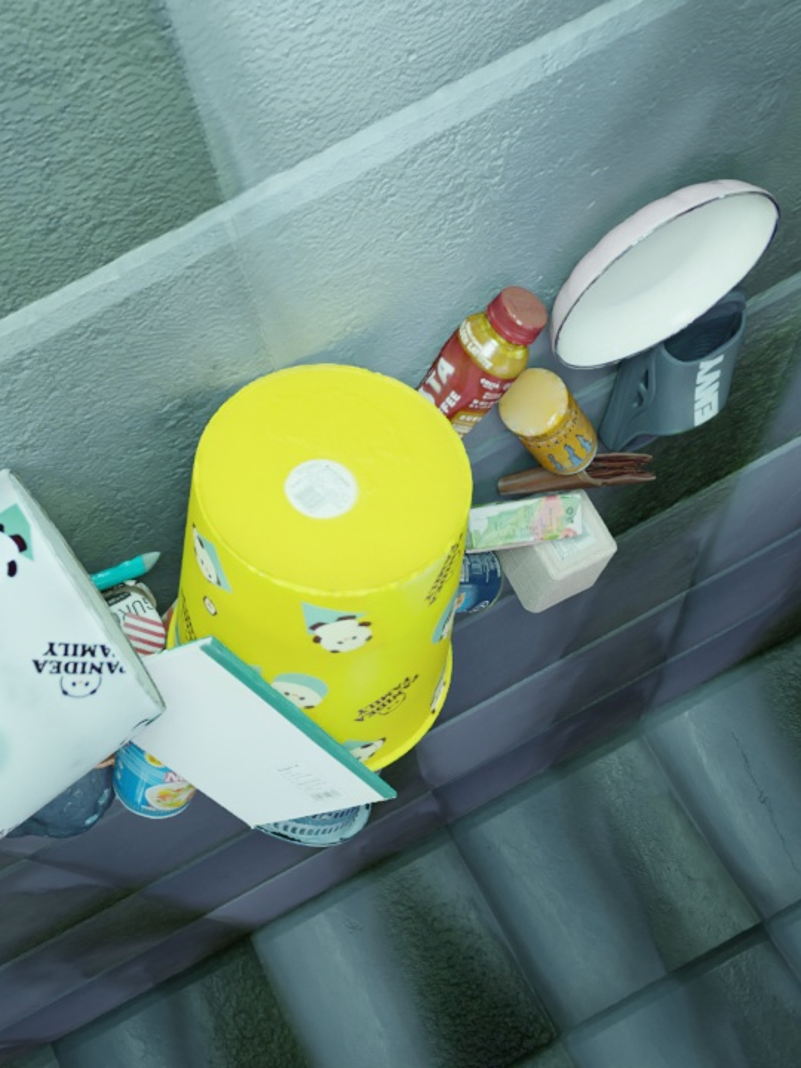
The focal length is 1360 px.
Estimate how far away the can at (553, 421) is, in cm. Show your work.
Opposite edges: (514, 381), (588, 465)
Real size ~ 9.6 cm
Size in pixels = sqrt((588 - 514)**2 + (465 - 381)**2) = 112 px
Depth = focal length * real size / size in pixels = 1360 * 9.6 / 112 = 116.6 cm
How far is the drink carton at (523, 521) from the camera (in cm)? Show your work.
Opposite edges: (467, 531), (580, 513)
Real size ~ 11.1 cm
Size in pixels = sqrt((580 - 467)**2 + (531 - 513)**2) = 114 px
Depth = focal length * real size / size in pixels = 1360 * 11.1 / 114 = 132.4 cm
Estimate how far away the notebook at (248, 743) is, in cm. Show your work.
Opposite edges: (147, 656), (338, 809)
Real size ~ 17.8 cm
Size in pixels = sqrt((338 - 147)**2 + (809 - 656)**2) = 245 px
Depth = focal length * real size / size in pixels = 1360 * 17.8 / 245 = 98.8 cm
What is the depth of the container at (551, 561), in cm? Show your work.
Opposite edges: (513, 592), (606, 524)
Real size ~ 11.9 cm
Size in pixels = sqrt((606 - 513)**2 + (592 - 524)**2) = 115 px
Depth = focal length * real size / size in pixels = 1360 * 11.9 / 115 = 140.7 cm
